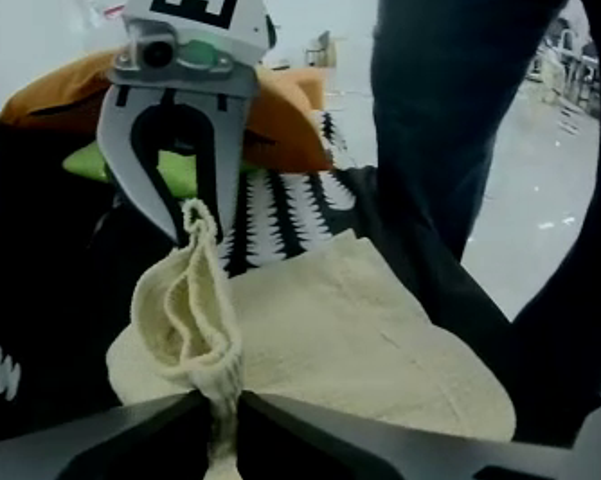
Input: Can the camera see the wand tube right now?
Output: no
